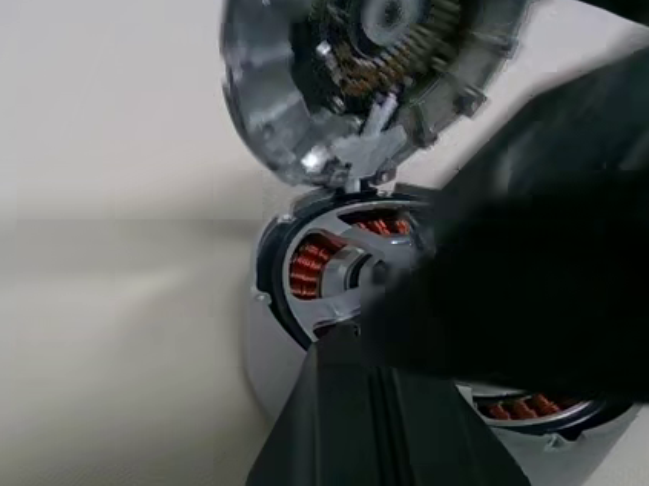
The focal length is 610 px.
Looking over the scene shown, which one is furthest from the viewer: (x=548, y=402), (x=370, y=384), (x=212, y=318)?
(x=212, y=318)

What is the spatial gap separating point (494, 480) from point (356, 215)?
0.10 meters

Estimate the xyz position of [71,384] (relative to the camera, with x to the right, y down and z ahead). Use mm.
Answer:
(-59, 33, 136)

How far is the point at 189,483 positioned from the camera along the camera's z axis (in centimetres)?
11.9

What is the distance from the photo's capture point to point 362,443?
0.06 m

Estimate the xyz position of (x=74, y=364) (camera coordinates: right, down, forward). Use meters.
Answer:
(-0.060, 0.029, 0.142)

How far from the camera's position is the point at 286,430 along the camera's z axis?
0.07 m

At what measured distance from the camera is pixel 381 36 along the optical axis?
12.9 centimetres

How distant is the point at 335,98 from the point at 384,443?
3.49 inches

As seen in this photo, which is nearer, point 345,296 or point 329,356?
point 329,356

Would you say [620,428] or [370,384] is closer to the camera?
[370,384]

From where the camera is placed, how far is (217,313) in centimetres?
16.6

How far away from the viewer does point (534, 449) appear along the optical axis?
0.12 meters

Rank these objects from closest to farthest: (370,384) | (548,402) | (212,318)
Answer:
1. (370,384)
2. (548,402)
3. (212,318)

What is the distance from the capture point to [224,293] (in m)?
0.17

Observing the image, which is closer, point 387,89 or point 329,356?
point 329,356

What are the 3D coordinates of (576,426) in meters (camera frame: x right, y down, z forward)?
(0.052, 0.038, 0.122)

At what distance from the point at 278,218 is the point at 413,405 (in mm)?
90

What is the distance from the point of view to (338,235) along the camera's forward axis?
5.82 inches

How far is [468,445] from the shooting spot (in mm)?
64

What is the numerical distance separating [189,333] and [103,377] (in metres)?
0.03

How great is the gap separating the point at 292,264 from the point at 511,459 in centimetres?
8.7
